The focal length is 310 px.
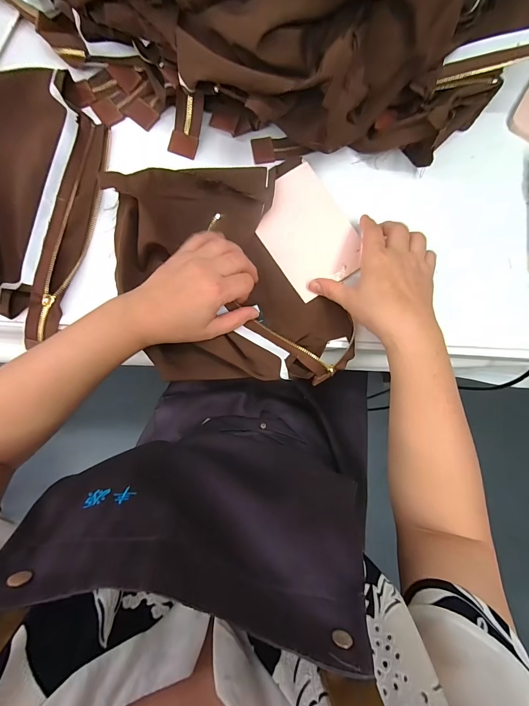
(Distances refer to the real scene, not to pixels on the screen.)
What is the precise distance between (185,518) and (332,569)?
0.373ft

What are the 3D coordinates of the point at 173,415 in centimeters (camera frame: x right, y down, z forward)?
(-15.3, 10.5, 52.0)

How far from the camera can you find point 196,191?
34.7 cm

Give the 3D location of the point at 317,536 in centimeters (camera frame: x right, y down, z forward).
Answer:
(4.3, 14.7, 24.7)

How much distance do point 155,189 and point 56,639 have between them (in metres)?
0.36

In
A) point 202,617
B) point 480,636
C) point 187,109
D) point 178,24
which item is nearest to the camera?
point 202,617

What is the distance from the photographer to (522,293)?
40.0 cm

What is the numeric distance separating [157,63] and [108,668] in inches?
20.77

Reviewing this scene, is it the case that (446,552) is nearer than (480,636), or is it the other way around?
(480,636)

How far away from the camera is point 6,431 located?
26.7cm

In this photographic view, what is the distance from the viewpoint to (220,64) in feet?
0.98

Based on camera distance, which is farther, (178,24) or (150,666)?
(178,24)

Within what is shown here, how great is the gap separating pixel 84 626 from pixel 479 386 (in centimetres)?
56.9

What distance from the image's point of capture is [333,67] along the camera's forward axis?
0.968ft

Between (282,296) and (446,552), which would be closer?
(446,552)

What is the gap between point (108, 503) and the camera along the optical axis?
23.9cm

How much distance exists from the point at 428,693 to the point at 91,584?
19.6 cm

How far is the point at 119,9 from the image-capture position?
0.987 feet

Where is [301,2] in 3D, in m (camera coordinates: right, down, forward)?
(0.034, -0.317, 0.281)

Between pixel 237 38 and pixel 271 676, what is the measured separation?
1.546 ft

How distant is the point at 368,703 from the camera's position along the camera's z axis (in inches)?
6.51

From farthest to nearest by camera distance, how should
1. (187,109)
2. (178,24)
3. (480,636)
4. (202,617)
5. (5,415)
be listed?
1. (187,109)
2. (178,24)
3. (5,415)
4. (480,636)
5. (202,617)

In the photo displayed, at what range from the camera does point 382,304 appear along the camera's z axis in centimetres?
29.6
